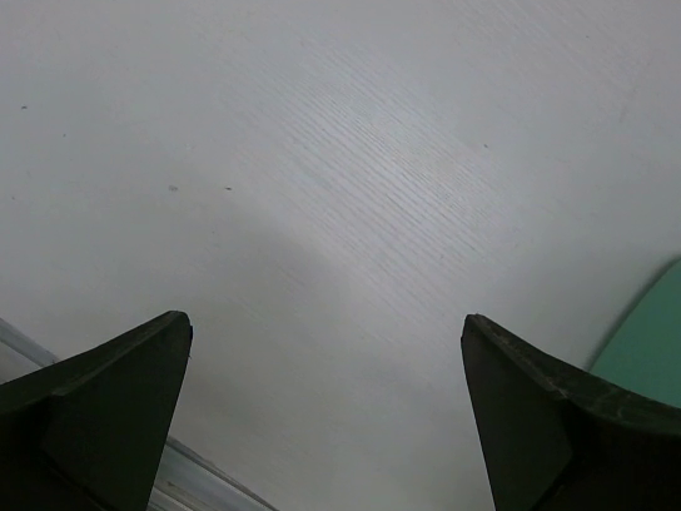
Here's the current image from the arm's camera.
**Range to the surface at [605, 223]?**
~36 centimetres

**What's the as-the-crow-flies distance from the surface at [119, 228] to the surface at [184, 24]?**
~14 centimetres

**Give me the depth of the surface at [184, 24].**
~32 centimetres

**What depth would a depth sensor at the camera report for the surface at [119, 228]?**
~32 centimetres

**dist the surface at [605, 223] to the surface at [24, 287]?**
~41 centimetres

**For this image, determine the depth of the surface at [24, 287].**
~31 centimetres

